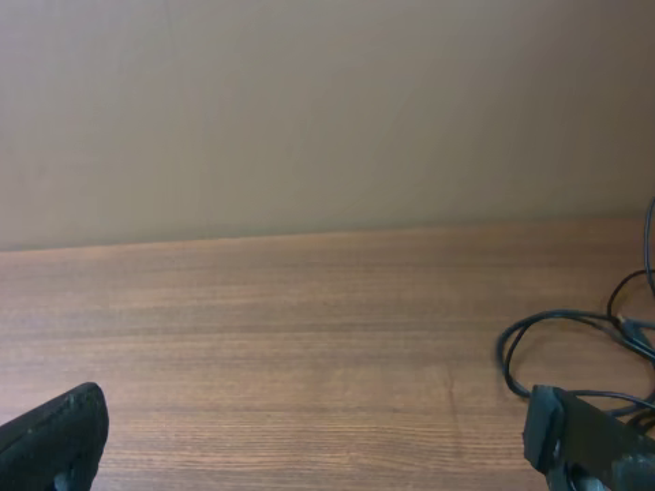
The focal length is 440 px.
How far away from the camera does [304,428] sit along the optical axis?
32.4cm

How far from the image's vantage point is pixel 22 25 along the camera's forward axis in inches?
21.56

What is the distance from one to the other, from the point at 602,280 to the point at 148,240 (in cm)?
60.5

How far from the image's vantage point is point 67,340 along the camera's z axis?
45.1cm

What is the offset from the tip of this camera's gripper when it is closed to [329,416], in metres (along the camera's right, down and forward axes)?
(0.003, 0.094, 0.238)

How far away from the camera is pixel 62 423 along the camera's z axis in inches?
3.06

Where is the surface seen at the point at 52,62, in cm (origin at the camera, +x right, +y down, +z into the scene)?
(-35.8, -23.9, 56.6)

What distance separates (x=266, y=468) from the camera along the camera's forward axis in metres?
0.296

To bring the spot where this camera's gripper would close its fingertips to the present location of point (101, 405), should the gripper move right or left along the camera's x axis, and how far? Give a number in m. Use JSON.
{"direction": "left", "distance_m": 0.047}

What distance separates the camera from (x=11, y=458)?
0.066 m

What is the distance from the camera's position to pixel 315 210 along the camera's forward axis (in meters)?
0.643

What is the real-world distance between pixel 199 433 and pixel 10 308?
344 millimetres

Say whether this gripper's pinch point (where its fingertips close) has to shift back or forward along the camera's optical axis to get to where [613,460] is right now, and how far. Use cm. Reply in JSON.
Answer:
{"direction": "back", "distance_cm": 2.4}

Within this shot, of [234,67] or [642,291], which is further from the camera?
[234,67]

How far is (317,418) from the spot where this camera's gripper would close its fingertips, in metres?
0.256

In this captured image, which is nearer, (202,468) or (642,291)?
(202,468)

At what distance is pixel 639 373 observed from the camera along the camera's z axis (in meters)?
0.344

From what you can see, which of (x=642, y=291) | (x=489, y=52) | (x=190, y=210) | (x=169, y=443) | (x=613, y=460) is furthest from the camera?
(x=190, y=210)

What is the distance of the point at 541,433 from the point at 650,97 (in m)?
0.628

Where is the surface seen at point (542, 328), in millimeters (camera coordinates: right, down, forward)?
(197, 76, 405)

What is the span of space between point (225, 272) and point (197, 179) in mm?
159

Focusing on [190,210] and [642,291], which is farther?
[190,210]

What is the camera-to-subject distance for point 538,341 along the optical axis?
388 mm

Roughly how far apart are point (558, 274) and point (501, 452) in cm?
25.6

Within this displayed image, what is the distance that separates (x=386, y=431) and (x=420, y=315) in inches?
5.80

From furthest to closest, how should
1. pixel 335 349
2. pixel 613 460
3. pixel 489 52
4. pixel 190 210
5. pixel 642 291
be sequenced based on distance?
pixel 190 210, pixel 489 52, pixel 642 291, pixel 335 349, pixel 613 460

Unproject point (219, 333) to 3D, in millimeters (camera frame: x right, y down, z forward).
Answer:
(-108, 87, 438)
